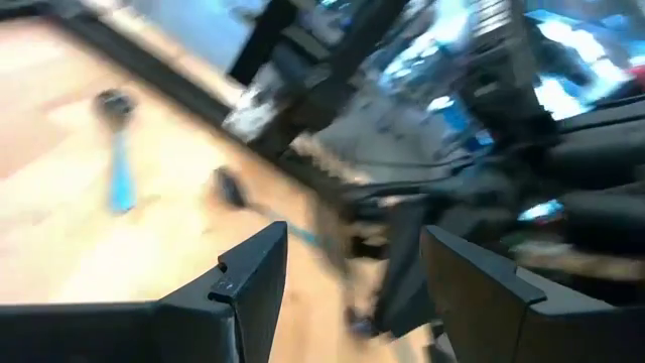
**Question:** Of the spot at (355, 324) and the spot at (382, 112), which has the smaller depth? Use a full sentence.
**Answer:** When the spot at (355, 324) and the spot at (382, 112) are compared by distance to the camera, the closer is the spot at (355, 324).

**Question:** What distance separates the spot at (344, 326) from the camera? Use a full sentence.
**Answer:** From the viewpoint of this photo, the spot at (344, 326) is 43.0 centimeters away.

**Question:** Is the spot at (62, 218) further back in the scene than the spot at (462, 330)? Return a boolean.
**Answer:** True

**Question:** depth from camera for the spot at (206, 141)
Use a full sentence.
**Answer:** Along the camera's viewing axis, the spot at (206, 141) is 49.1 centimeters out.

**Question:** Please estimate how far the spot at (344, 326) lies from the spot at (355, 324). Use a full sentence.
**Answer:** The distance from the spot at (344, 326) to the spot at (355, 324) is 1.5 centimeters.

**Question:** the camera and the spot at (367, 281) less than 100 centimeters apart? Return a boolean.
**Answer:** True

